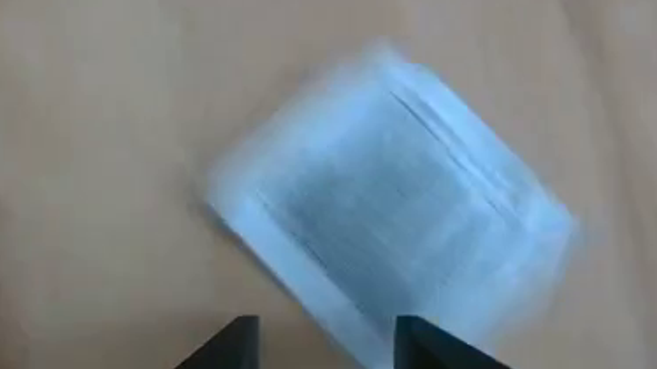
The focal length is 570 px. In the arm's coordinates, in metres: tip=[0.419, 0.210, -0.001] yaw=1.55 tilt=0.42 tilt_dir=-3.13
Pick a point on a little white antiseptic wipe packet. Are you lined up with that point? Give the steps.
Little white antiseptic wipe packet: pixel (373, 194)
Going straight down, the gripper lands at: (334, 336)
Gap right in the image ≈ 0.007 m
Gap up in the image ≈ 0.027 m
Image right, in the arm's axes = (cos(yaw), sin(yaw)) = (cos(1.55), sin(1.55)) = (0.021, 1.000)
Image up, in the arm's axes = (-sin(yaw), cos(yaw)) = (-1.000, 0.021)
Move = gap right × image right + gap up × image up = 0.007 × (0.021, 1.000) + 0.027 × (-1.000, 0.021) = (-0.027, 0.008) m
Target = tip + move = (0.419, 0.210) + (-0.027, 0.008) = (0.392, 0.218) m
Distance to move = √((-0.027)² + 0.008²) = 0.028 m
Lined up (within 0.02 m)? 0.028 ≥ 0.02, so no
